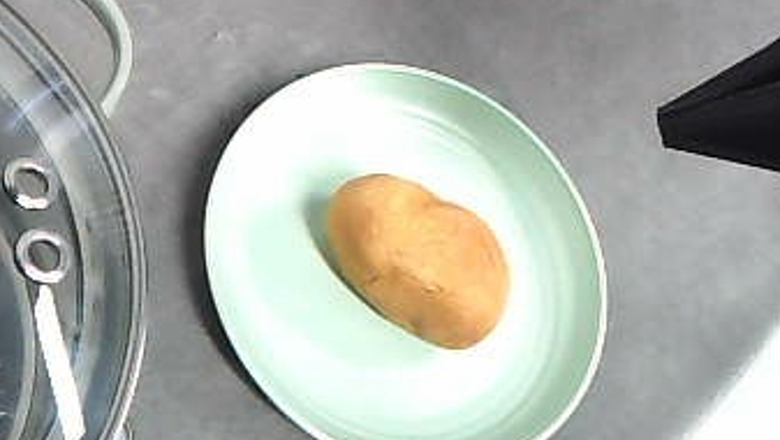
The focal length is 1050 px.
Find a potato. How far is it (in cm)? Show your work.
Pixel: (415, 253)
Edges: (328, 213), (504, 305)
Size in pixels = √((504 - 328)² + (305 - 213)²) = 199 px
Real size ≈ 9.3 cm
Distance from the camera = focal length × real size / size in pixels = 1050 × 9.3 / 199 = 49.1 cm
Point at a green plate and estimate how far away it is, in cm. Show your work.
Pixel: (410, 406)
Edges: (250, 115), (559, 424)
Size in pixels = √((559 - 250)² + (424 - 115)²) = 437 px
Real size ≈ 20.7 cm
Distance from the camera = focal length × real size / size in pixels = 1050 × 20.7 / 437 = 49.7 cm
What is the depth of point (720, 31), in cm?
64.6
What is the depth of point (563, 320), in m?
0.532
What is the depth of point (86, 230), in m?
0.315
